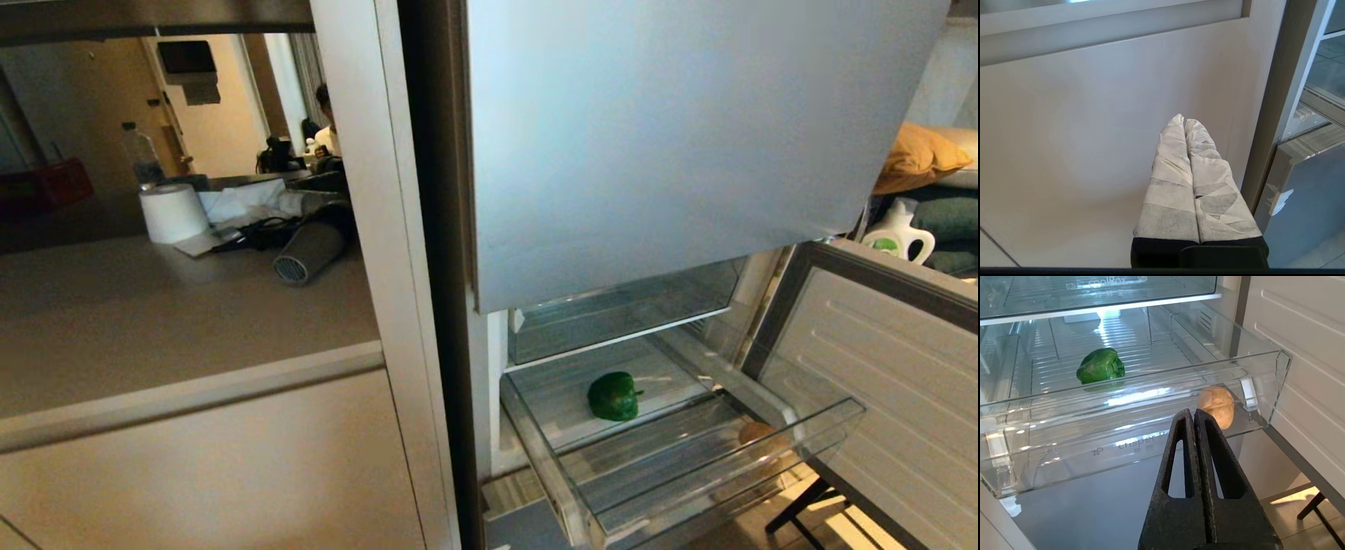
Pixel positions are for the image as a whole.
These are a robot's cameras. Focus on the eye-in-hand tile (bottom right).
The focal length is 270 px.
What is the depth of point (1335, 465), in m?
0.389
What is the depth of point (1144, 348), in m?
0.700
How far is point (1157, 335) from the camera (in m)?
0.739
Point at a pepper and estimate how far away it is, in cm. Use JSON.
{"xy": [1100, 366], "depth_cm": 50.7}
